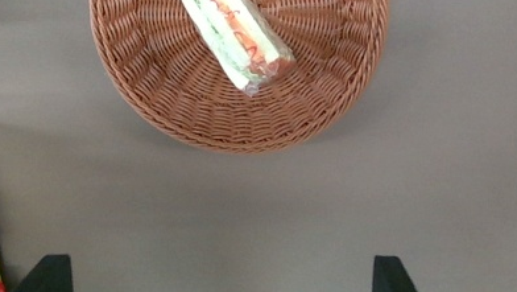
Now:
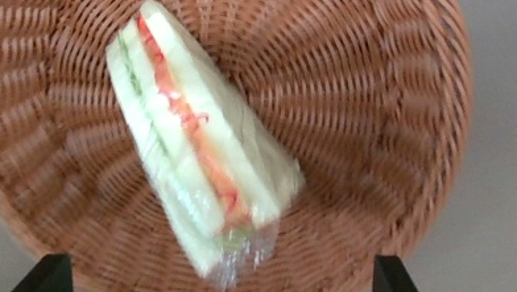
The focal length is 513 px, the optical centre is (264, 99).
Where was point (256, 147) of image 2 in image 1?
[266, 31]
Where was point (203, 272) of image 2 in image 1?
[240, 89]
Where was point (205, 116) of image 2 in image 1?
[237, 11]
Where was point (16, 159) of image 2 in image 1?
[123, 49]
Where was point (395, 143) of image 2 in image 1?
[349, 33]
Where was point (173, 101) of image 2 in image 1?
[219, 4]
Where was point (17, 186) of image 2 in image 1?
[125, 66]
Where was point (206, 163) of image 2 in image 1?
[239, 34]
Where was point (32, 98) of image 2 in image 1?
[129, 14]
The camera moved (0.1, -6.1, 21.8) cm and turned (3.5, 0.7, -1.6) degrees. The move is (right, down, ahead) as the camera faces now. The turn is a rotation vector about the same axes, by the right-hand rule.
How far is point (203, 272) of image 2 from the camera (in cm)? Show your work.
Match in image 1: (240, 89)
Lens distortion: small
Corrected for the turn = (240, 89) rotated by (-3.5, -0.7, 1.6) degrees = (234, 120)
Shift in y = 120 - 272 = -152 px
Pixels from centre = 120 - 99 = 21 px
Depth = (focal length · move down - pixels from centre · move ahead) / shift = (513 · (-6.1) - 21 · 21.8) / (-152) = (-3129.3 - 457.8) / (-152) = -3587.1 / (-152) = 23.6 cm
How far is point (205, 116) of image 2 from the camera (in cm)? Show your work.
Match in image 1: (237, 11)
Lens distortion: small
Corrected for the turn = (237, 11) rotated by (-3.5, -0.7, 1.6) degrees = (233, 42)
Shift in y = 42 - 116 = -74 px
Pixels from centre = 42 - 99 = -57 px
Depth = (focal length · move down - pixels from centre · move ahead) / shift = (513 · (-6.1) - (-57) · 21.8) / (-74) = (-3129.3 - (-1242.6)) / (-74) = -1886.7 / (-74) = 25.5 cm
